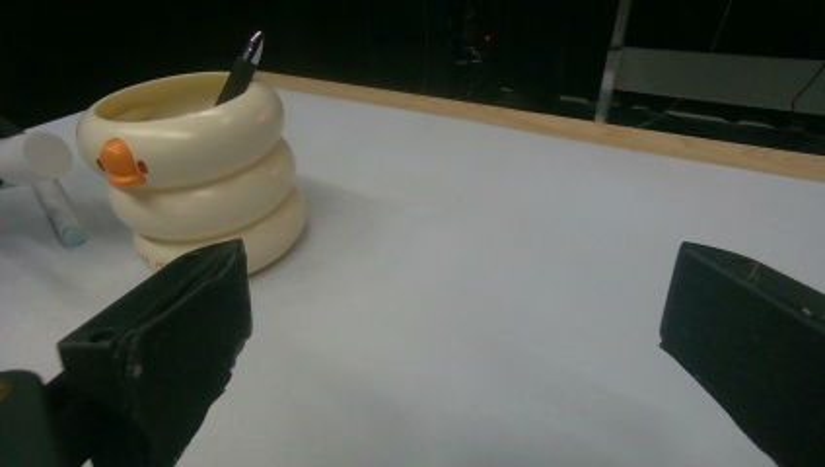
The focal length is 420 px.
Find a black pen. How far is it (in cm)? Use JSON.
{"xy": [244, 67], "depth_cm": 20.7}
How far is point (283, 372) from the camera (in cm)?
19.7
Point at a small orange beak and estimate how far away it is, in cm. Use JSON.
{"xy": [125, 170], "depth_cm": 18.8}
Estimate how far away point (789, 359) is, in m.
0.06
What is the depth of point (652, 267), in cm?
24.0
